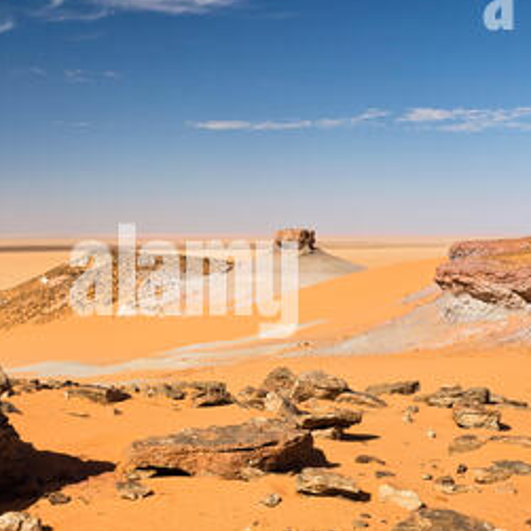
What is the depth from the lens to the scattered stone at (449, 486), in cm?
685.7
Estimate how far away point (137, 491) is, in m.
6.758
